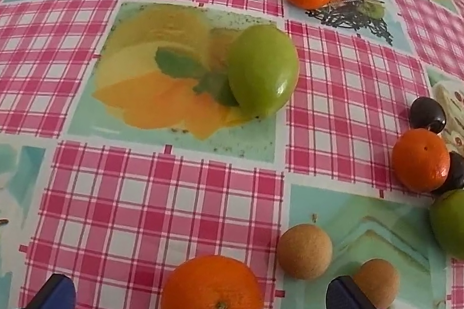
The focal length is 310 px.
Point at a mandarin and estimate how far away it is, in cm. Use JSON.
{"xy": [211, 298], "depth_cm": 10.3}
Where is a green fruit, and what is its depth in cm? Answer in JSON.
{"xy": [262, 59], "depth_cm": 14.2}
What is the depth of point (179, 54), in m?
0.178
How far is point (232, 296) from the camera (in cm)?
10.3
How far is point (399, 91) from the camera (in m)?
0.180
